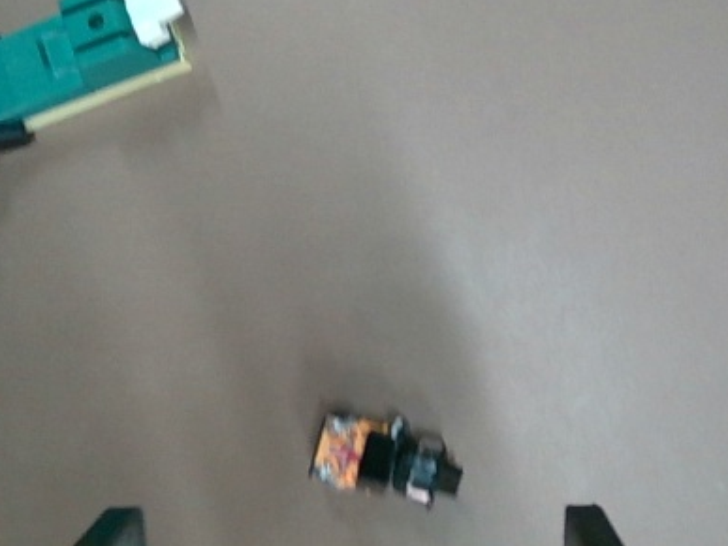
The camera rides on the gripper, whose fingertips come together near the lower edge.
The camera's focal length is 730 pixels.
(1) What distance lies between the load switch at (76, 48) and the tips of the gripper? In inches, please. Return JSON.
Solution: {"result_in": 12.6}
